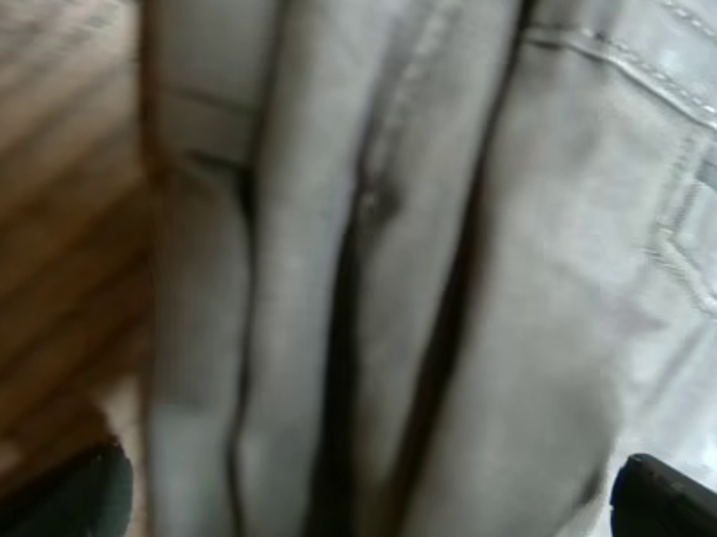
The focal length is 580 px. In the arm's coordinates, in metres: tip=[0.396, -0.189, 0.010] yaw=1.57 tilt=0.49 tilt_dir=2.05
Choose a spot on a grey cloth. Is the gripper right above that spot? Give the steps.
Grey cloth: pixel (547, 190)
Spot straight below the gripper: (331, 425)
Offset right in the image ≈ 0.052 m
Offset up in the image ≈ 0.043 m
Image right, in the arm's axes = (cos(yaw), sin(yaw)) = (cos(1.57), sin(1.57)) = (0.001, 1.000)
Image up, in the arm's axes = (-sin(yaw), cos(yaw)) = (-1.000, 0.001)
Move = offset right × image right + offset up × image up = 0.052 × (0.001, 1.000) + 0.043 × (-1.000, 0.001) = (-0.043, 0.052) m
New position = tip + move = (0.396, -0.189) + (-0.043, 0.052) = (0.353, -0.137) m
Length of the move = √((-0.043)² + 0.052²) = 0.067 m
Lined up (within 0.02 m)? 0.067 ≥ 0.02, so no
